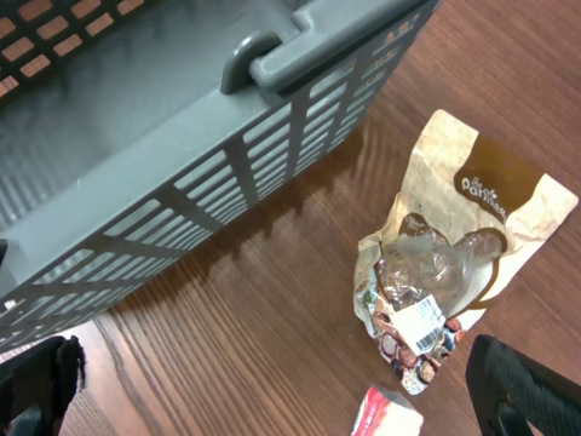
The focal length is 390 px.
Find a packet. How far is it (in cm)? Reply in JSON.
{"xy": [479, 207], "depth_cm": 33.4}
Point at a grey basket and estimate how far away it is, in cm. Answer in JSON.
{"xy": [57, 177], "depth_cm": 37.3}
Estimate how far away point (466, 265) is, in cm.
34.1
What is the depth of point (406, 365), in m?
0.340
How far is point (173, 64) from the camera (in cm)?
38.6
